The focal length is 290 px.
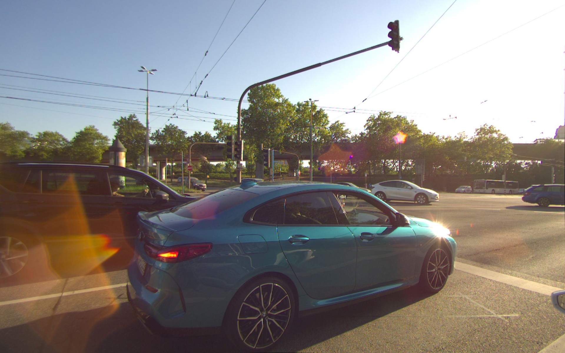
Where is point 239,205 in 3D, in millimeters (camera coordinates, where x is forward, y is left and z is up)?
(2628, 404, -234)

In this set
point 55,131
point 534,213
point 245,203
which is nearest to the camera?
point 245,203

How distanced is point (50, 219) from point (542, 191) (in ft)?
82.8

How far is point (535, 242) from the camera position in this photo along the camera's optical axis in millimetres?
7132

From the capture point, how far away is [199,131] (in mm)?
59155

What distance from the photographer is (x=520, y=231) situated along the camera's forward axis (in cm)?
881

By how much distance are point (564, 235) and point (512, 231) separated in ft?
3.81

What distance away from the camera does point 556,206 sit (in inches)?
666

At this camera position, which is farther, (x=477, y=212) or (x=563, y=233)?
(x=477, y=212)

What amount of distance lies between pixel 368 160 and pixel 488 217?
211 feet

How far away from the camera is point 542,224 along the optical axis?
33.2ft

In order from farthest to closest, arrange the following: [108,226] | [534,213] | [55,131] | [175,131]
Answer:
1. [55,131]
2. [175,131]
3. [534,213]
4. [108,226]

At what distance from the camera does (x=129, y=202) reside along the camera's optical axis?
15.6 ft

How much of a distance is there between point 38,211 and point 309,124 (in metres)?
44.6

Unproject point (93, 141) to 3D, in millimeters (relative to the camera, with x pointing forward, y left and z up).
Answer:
(74131, 49027, 9156)

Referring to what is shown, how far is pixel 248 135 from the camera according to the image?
176 feet

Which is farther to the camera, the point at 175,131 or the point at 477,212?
the point at 175,131

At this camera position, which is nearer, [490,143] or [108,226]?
[108,226]

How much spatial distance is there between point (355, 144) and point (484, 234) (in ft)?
240

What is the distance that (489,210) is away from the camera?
14.8m

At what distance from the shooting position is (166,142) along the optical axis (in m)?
73.4

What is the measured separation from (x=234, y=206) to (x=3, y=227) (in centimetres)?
381

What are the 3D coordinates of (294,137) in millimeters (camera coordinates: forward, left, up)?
(55341, -1869, 7571)
